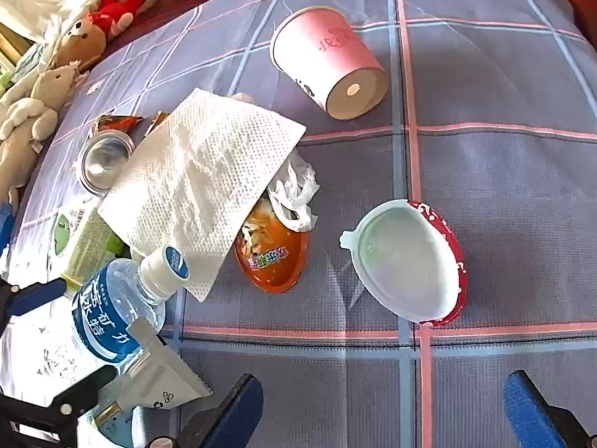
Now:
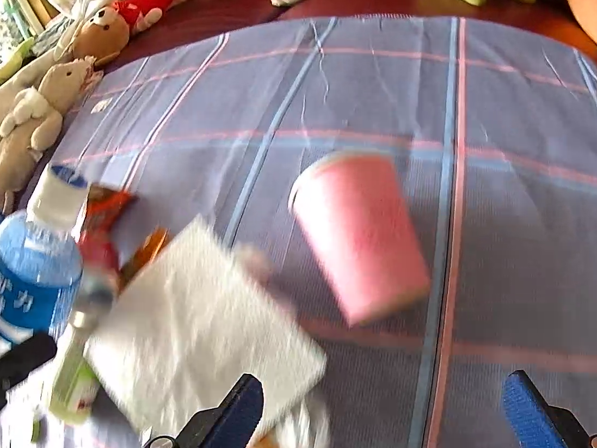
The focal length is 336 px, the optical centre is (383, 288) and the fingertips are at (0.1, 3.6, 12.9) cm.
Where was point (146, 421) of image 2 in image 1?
[148, 243]
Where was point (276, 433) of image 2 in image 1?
[267, 201]
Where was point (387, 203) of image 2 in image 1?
[342, 30]
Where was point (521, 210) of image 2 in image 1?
[458, 45]
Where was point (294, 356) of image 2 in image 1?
[280, 127]
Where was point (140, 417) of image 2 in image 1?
[143, 241]
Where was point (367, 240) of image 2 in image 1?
[328, 44]
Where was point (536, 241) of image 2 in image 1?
[476, 61]
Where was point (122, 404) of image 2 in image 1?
[128, 237]
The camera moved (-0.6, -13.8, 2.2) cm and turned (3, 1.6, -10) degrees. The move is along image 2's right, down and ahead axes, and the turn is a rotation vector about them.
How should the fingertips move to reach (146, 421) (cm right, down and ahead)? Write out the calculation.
In image 1: (148, 243)
Lens distortion: too large to triangulate
Depth by eye ≈ 16.6 cm
Right of the camera ≈ -15.6 cm
Down from the camera ≈ 8.7 cm
From the fingertips = (right, down, depth) - fingertips = (-15.6, 8.7, 16.6) - (0.1, 3.6, 12.9) = (-15.7, 5.1, 3.7) cm
If I closed now, would that point be between the fingertips? no
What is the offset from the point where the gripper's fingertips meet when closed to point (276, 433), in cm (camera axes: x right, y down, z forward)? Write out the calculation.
In image 1: (267, 201)
Lens distortion: too large to triangulate
Depth by eye ≈ 17.2 cm
Right of the camera ≈ -6.2 cm
Down from the camera ≈ 8.3 cm
From the fingertips = (right, down, depth) - fingertips = (-6.2, 8.3, 17.2) - (0.1, 3.6, 12.9) = (-6.3, 4.7, 4.3) cm
If I closed now, would that point be between the fingertips? no
